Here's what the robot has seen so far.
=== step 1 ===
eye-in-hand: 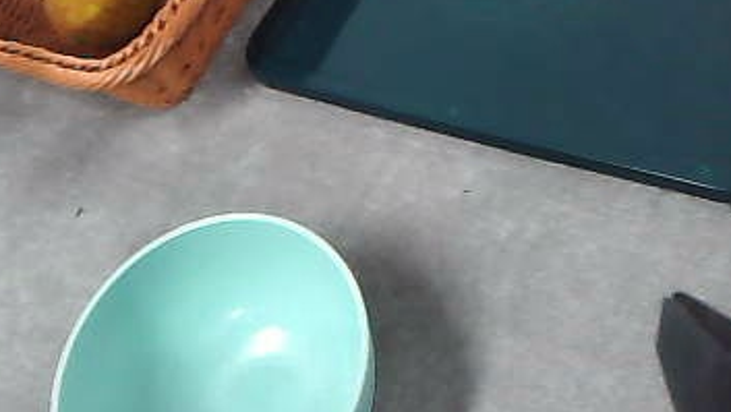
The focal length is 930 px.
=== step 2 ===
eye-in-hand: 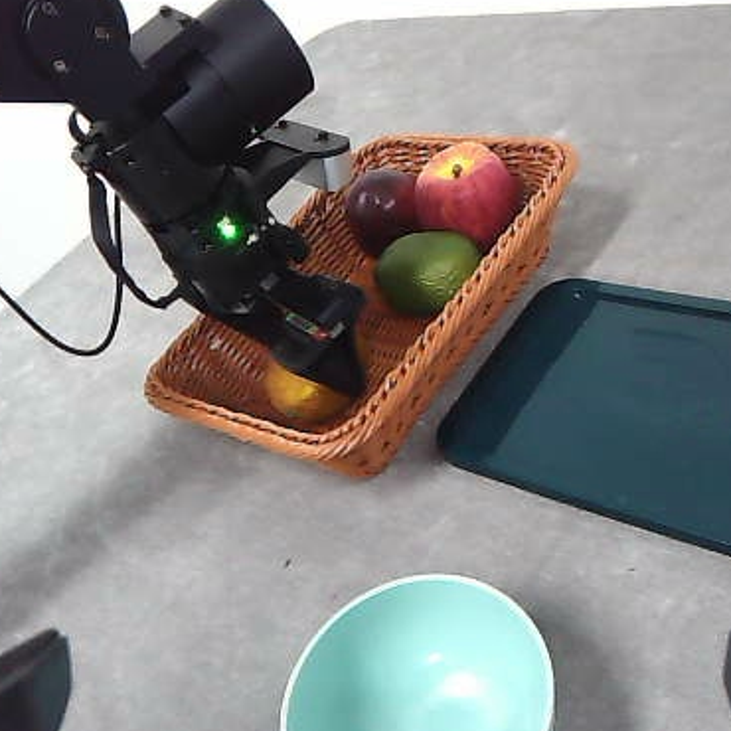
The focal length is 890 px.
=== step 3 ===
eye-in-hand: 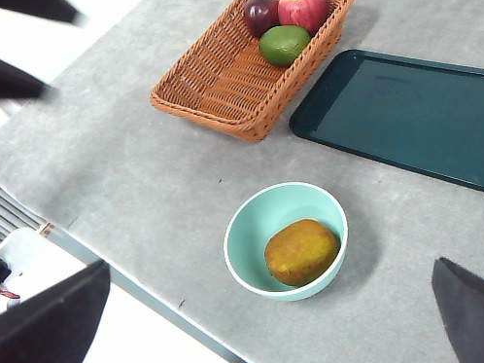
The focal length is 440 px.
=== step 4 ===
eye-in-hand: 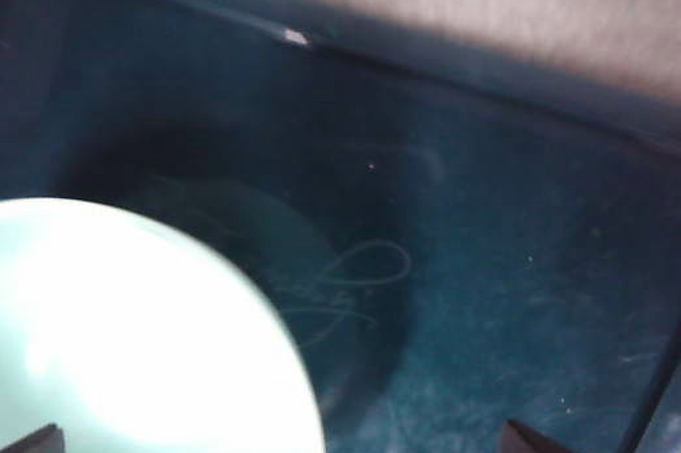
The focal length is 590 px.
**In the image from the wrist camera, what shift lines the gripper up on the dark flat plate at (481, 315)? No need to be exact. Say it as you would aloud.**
right: six centimetres, then up: one centimetre

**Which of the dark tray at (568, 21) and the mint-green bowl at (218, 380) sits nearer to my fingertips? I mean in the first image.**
the mint-green bowl

